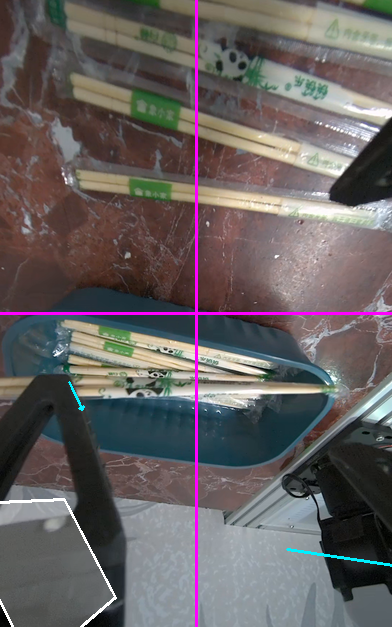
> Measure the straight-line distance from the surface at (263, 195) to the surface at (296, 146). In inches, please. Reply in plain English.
distance from the surface at (263, 195) to the surface at (296, 146) is roughly 1.2 inches
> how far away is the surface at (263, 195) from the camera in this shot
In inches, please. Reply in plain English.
The surface at (263, 195) lies at roughly 6.8 inches from the camera.
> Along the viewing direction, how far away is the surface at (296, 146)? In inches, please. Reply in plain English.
The range from the camera to the surface at (296, 146) is 6.3 inches.
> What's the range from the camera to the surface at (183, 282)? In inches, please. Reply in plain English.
The surface at (183, 282) has a depth from the camera of 8.4 inches.
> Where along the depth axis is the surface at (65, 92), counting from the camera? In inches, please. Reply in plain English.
The surface at (65, 92) sits 5.9 inches from the camera.
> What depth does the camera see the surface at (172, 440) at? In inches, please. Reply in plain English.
Measured from the camera, the surface at (172, 440) is 10.4 inches away.
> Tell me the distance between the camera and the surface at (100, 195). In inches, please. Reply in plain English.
Looking through the camera, the surface at (100, 195) is about 7.1 inches away.
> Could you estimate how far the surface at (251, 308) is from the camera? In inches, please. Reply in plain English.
The distance between the lens and the surface at (251, 308) is 8.9 inches.
